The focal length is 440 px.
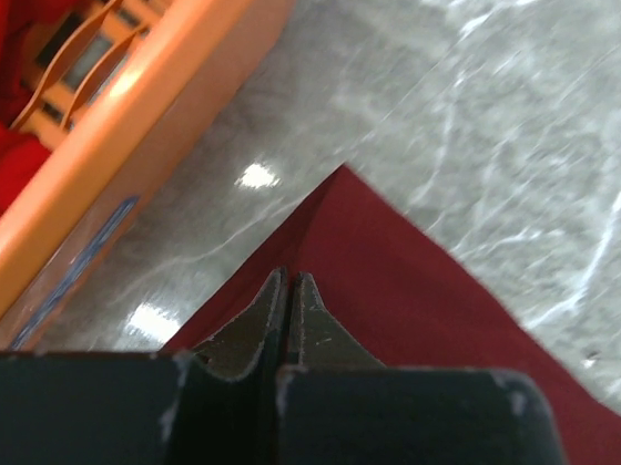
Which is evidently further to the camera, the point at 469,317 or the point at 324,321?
the point at 469,317

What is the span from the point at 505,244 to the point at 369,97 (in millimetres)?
121

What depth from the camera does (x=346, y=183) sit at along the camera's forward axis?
249 millimetres

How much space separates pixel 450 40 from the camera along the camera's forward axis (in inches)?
9.92

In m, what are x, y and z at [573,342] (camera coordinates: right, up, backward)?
(0.168, -0.071, -0.275)

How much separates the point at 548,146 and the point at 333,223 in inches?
5.61

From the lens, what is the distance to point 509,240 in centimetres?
26.5

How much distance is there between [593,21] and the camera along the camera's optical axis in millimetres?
263

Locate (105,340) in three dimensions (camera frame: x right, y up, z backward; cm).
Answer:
(-11.2, -5.9, -23.8)

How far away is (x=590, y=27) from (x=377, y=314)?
220 mm

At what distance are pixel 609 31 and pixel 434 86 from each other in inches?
4.72

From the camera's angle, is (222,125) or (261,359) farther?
(222,125)

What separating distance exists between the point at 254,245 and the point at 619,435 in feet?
0.869

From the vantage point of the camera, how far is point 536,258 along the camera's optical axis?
268 mm

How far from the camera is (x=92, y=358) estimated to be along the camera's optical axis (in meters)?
0.034

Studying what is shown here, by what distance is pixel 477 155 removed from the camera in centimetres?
25.8

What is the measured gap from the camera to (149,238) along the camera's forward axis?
0.237 metres

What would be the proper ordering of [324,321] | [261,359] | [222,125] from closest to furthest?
[261,359], [324,321], [222,125]

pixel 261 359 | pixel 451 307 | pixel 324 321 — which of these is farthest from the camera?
pixel 451 307

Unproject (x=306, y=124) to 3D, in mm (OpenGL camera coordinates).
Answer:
(-2, 61, -245)

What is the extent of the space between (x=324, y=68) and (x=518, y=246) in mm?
159

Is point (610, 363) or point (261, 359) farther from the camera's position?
point (610, 363)

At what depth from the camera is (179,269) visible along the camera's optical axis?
0.241 metres
